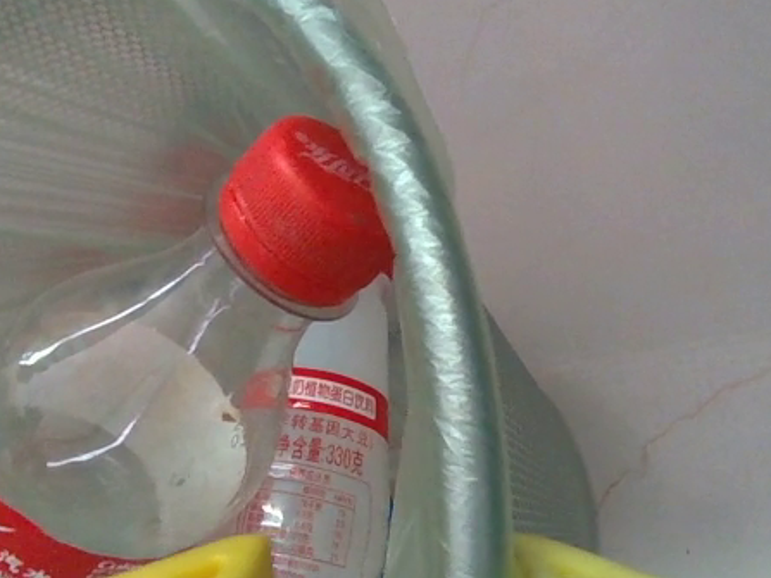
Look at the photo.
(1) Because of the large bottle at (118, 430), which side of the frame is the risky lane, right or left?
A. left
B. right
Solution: A
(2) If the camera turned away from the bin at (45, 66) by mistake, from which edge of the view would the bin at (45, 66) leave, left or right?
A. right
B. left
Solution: B
